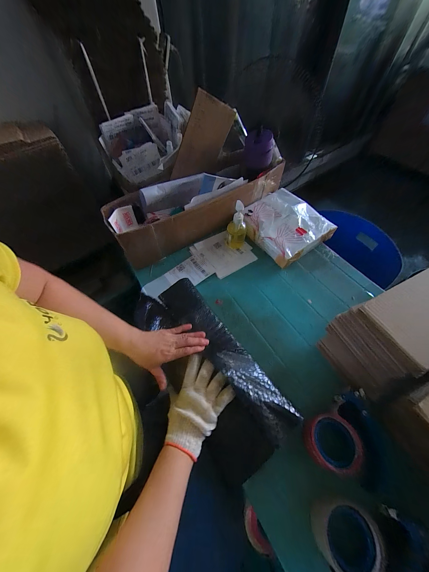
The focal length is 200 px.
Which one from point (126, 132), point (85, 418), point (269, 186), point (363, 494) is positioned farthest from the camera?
point (269, 186)

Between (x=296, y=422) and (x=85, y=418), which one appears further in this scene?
(x=296, y=422)

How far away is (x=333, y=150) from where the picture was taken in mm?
1613

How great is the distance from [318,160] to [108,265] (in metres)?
1.765

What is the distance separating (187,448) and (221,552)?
77.3cm

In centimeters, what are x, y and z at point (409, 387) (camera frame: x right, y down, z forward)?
(36.1, 18.9, 36.1)

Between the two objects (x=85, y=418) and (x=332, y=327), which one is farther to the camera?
(x=332, y=327)

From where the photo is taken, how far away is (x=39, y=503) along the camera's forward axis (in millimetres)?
120

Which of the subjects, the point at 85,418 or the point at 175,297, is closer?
the point at 85,418

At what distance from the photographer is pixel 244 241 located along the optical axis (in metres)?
0.651

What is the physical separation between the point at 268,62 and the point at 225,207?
613 mm

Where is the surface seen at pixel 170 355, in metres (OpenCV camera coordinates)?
(-0.084, 0.132, 0.369)

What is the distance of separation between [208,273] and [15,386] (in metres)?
0.493

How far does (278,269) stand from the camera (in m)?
0.607

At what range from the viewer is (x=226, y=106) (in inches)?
19.51

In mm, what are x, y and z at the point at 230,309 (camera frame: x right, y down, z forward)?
(44, 66, 546)

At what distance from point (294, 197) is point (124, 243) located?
1.872ft

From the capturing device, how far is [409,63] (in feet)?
4.665

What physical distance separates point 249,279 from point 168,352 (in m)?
0.329

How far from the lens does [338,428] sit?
373mm

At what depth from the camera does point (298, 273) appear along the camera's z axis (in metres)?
0.596

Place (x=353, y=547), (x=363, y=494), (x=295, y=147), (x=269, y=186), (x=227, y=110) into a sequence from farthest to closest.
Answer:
(x=295, y=147) > (x=269, y=186) > (x=227, y=110) > (x=363, y=494) > (x=353, y=547)

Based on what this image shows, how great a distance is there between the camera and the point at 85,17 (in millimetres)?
466
